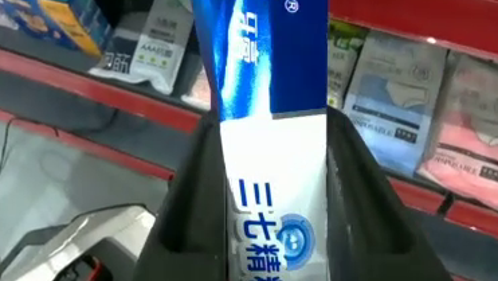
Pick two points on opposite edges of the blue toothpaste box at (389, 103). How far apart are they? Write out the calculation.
Real size ≈ 11.9 cm
Opposite edges: (348, 93), (431, 113)
Size in pixels = √((431 - 348)² + (113 - 93)²) = 85 px
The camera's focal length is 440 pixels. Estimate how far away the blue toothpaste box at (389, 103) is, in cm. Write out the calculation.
Depth = focal length × real size / size in pixels = 440 × 11.9 / 85 = 61.6 cm
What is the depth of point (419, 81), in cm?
63.4
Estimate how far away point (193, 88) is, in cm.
70.6
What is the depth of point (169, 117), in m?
0.744
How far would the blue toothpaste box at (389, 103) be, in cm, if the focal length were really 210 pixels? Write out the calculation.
Depth = focal length × real size / size in pixels = 210 × 11.9 / 85 = 29.4 cm
